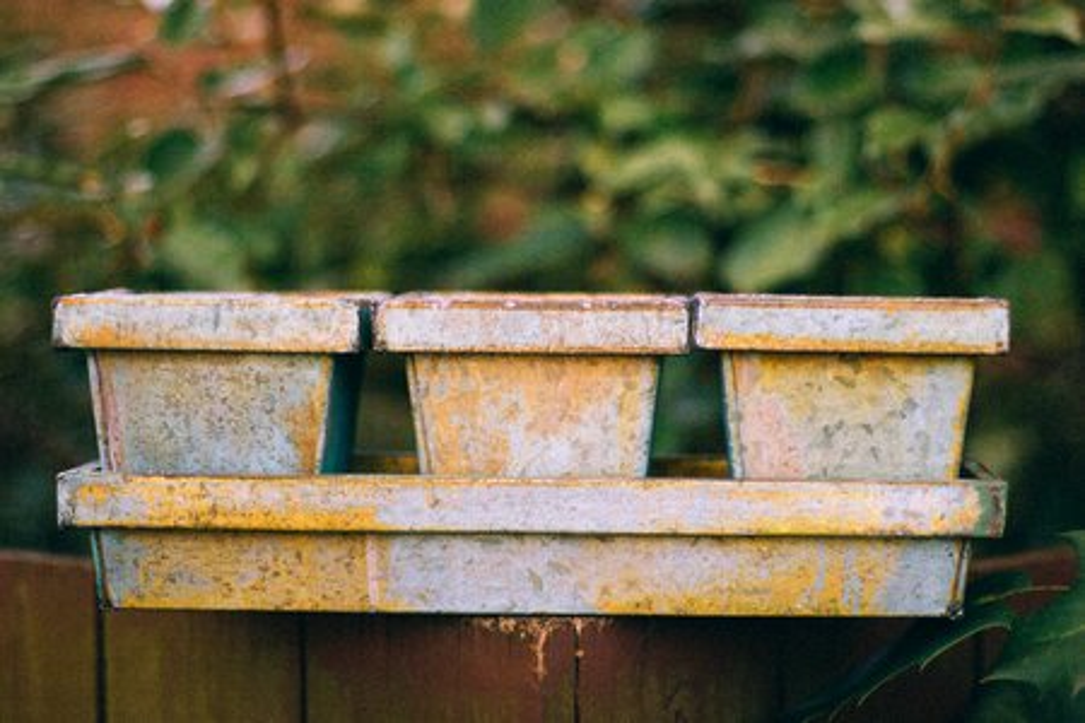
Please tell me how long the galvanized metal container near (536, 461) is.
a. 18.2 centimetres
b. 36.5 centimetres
b. 36.5 centimetres
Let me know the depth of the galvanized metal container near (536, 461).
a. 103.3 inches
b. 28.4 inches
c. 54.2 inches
b. 28.4 inches
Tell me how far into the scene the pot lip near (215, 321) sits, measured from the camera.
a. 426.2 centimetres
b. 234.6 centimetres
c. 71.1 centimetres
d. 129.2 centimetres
c. 71.1 centimetres
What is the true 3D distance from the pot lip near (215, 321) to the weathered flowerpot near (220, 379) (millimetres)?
24 millimetres
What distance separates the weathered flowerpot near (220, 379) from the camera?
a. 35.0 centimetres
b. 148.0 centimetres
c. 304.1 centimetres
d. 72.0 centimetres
d. 72.0 centimetres
